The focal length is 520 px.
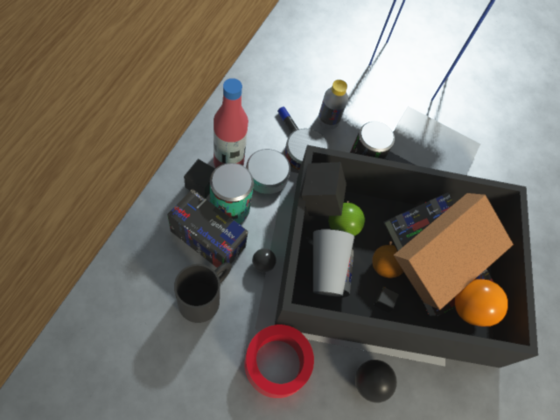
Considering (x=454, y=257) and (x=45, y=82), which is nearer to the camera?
(x=454, y=257)

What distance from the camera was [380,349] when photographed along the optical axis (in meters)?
0.896

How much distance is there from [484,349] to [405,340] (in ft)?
0.393

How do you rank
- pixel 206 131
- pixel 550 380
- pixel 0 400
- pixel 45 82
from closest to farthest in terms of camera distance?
pixel 0 400 < pixel 550 380 < pixel 206 131 < pixel 45 82

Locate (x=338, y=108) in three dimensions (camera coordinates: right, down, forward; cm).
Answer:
(11.4, -19.9, 101.9)

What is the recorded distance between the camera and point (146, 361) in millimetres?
845

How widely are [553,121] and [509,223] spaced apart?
0.369m

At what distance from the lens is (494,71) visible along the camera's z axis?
1207mm

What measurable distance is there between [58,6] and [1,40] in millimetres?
249

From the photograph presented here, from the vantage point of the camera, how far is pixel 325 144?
3.358ft

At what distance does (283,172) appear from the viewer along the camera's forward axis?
985 millimetres

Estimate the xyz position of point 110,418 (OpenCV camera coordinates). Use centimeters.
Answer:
(-26.1, 32.2, 80.3)

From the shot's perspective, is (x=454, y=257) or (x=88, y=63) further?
(x=88, y=63)

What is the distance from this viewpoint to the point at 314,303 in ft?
3.001

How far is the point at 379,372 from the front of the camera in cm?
81.4

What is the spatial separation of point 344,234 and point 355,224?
49 mm

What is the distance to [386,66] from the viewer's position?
117.5cm
